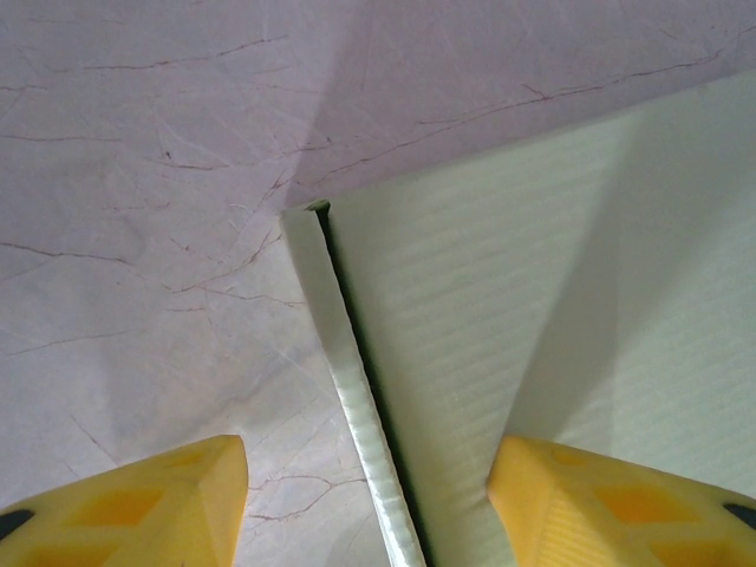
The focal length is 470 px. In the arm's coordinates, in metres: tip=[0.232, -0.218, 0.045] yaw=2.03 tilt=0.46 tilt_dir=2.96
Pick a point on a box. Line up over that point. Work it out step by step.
Box: at (543, 295)
Spot straight below the gripper: (368, 451)
Gap right in the image ≈ 0.036 m
Gap up in the image ≈ 0.032 m
Image right, in the arm's axes = (cos(yaw), sin(yaw)) = (cos(2.03), sin(2.03)) = (-0.443, 0.896)
Image up, in the arm's axes = (-sin(yaw), cos(yaw)) = (-0.896, -0.443)
Move = gap right × image right + gap up × image up = 0.036 × (-0.443, 0.896) + 0.032 × (-0.896, -0.443) = (-0.045, 0.018) m
Goal = tip + move = (0.232, -0.218) + (-0.045, 0.018) = (0.187, -0.200) m
Distance to move = √((-0.045)² + 0.018²) = 0.048 m
Lined up before the move (within 0.02 m)? 0.048 ≥ 0.02, so no
